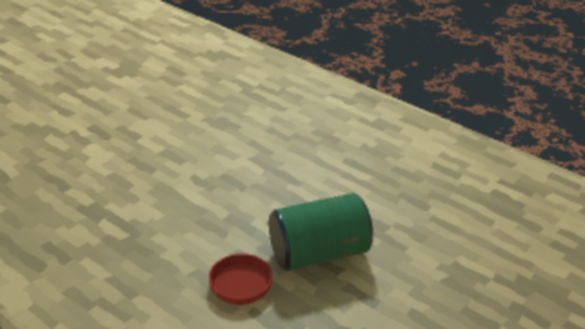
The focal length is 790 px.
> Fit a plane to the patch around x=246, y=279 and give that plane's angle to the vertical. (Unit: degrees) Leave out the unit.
90
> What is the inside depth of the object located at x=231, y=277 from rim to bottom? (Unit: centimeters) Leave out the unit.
1.2
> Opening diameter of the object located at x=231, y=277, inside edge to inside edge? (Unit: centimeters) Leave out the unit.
6.9
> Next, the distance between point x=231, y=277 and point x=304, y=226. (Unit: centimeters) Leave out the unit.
10.8
